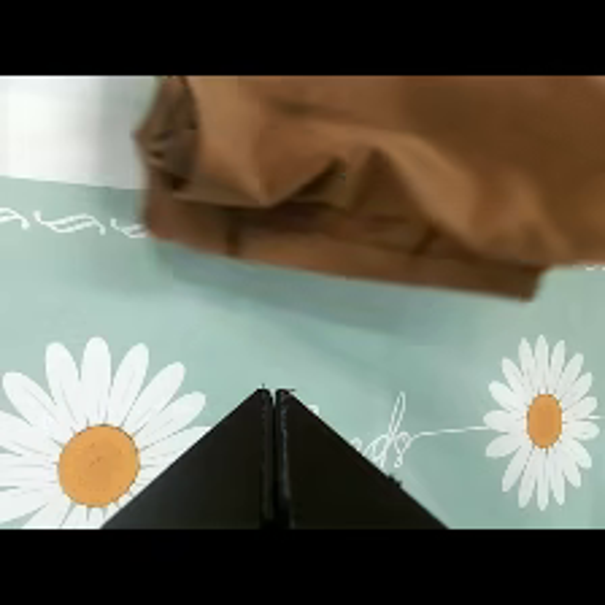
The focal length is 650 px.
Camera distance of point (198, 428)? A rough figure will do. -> 33 centimeters.
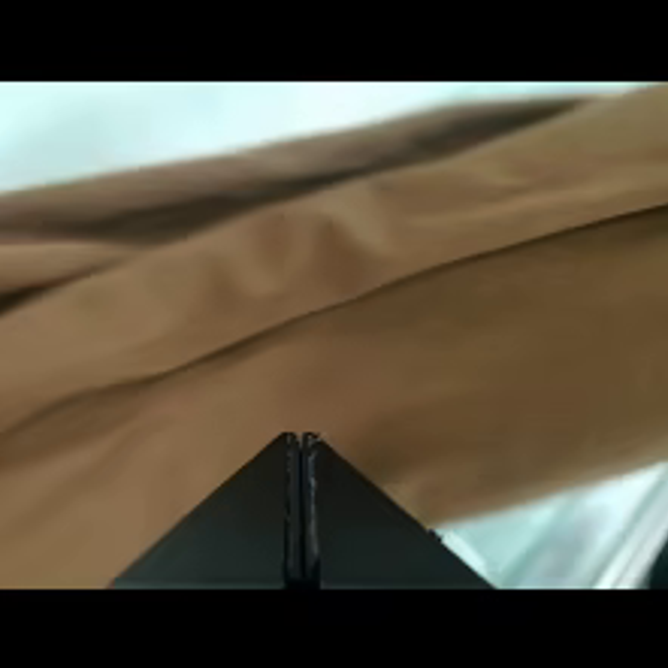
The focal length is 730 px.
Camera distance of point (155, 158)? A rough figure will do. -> 27 centimeters.
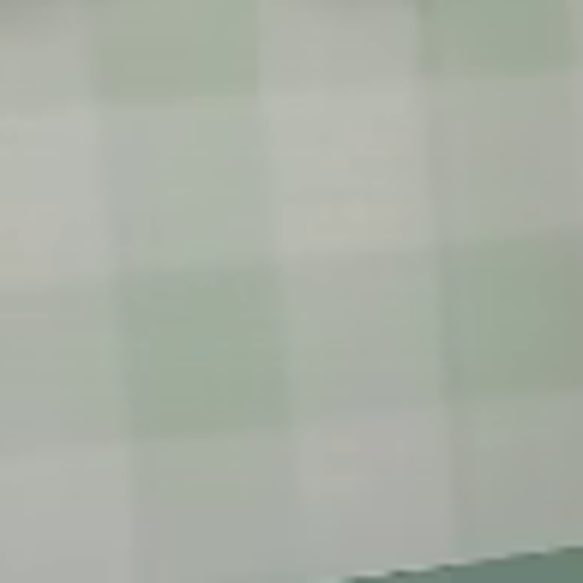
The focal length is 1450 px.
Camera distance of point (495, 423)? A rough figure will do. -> 36 centimeters.
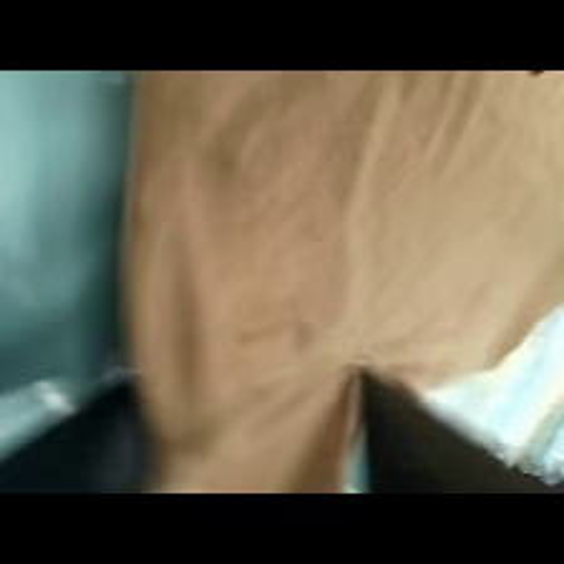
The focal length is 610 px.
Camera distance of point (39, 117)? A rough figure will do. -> 12 centimeters.
